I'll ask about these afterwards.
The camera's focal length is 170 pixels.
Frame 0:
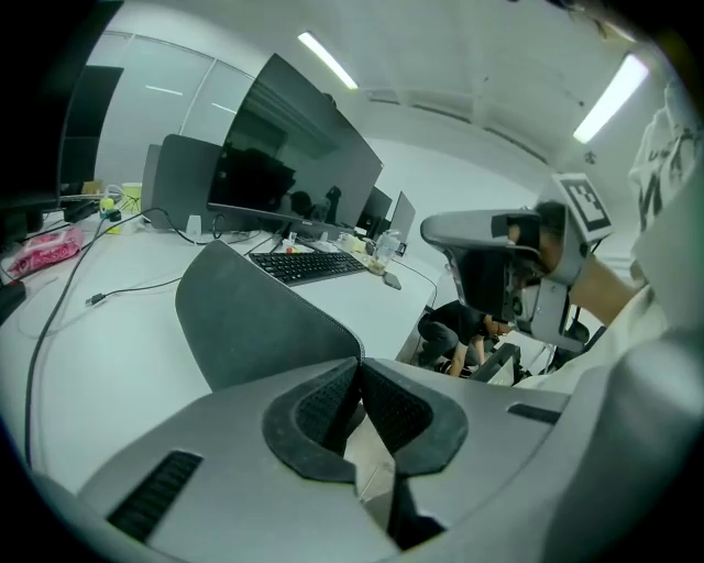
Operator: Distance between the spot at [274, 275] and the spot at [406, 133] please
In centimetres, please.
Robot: 372.7 centimeters.
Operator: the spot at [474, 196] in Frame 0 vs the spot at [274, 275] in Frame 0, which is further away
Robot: The spot at [474, 196] in Frame 0.
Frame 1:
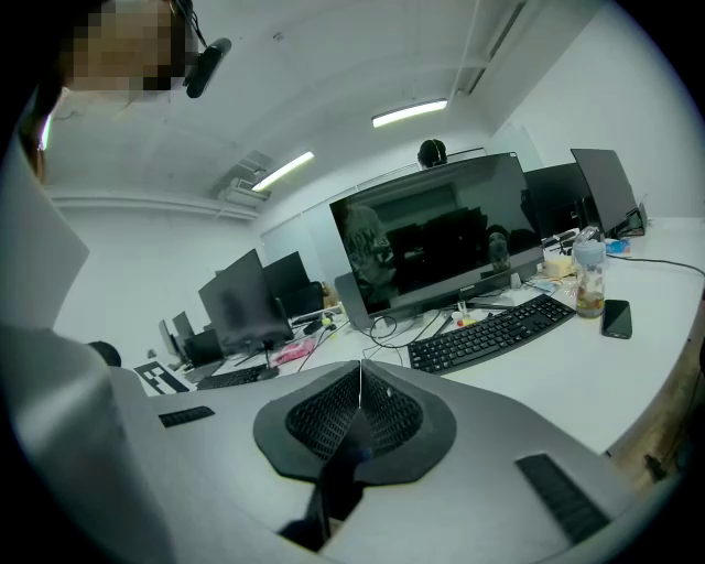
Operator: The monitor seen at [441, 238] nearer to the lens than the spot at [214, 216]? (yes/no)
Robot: Yes.
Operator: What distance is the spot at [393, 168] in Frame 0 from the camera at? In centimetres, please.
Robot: 271.0 centimeters.
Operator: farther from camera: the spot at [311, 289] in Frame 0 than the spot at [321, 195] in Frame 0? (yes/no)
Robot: No.
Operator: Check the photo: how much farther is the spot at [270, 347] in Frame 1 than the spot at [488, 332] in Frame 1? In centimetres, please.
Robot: 46.7 centimeters.
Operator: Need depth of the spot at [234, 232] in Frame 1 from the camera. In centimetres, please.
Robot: 291.5 centimeters.
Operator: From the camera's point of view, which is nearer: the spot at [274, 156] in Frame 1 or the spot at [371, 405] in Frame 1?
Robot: The spot at [371, 405] in Frame 1.
